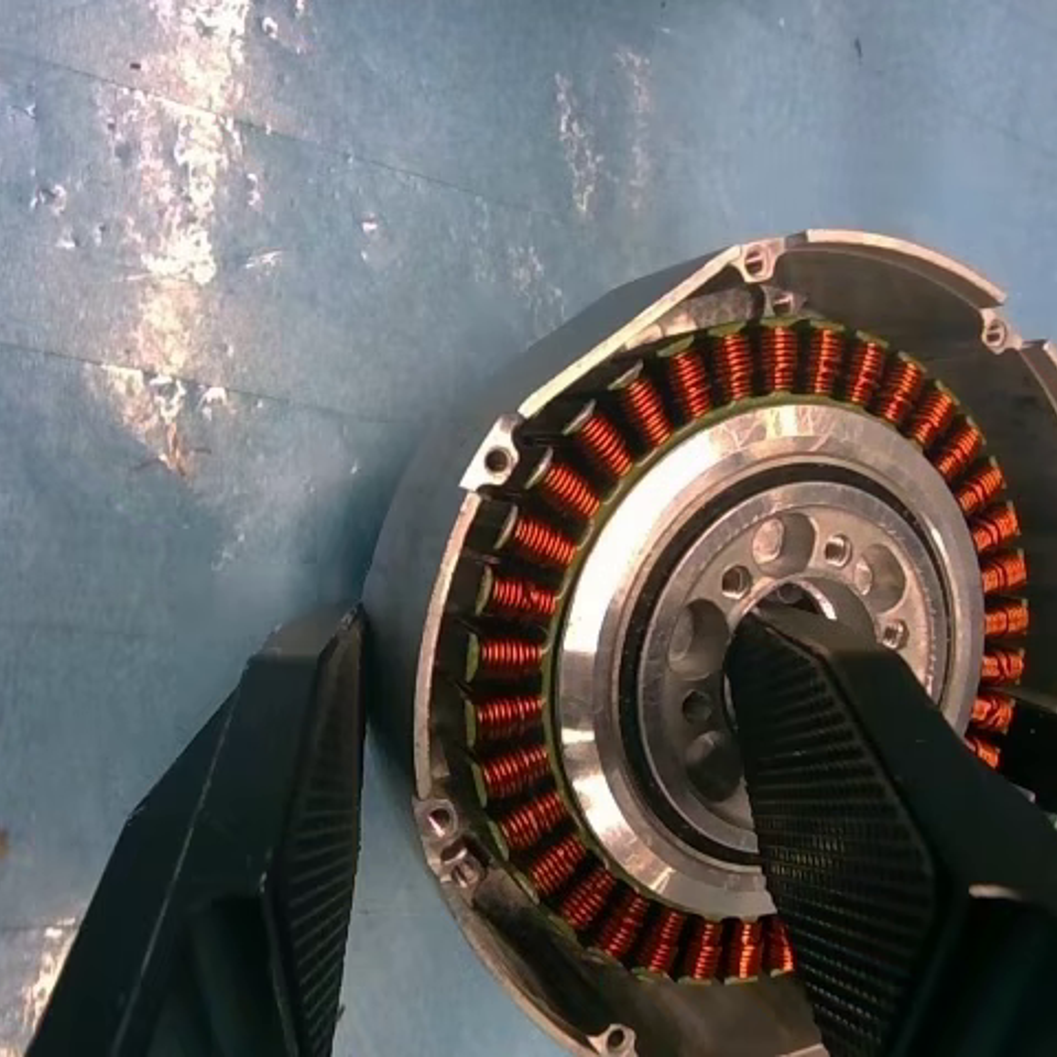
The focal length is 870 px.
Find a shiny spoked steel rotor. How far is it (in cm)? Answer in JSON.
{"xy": [813, 419], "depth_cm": 10.1}
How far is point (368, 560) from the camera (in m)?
0.122
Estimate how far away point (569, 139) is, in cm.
13.8
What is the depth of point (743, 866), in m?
0.103
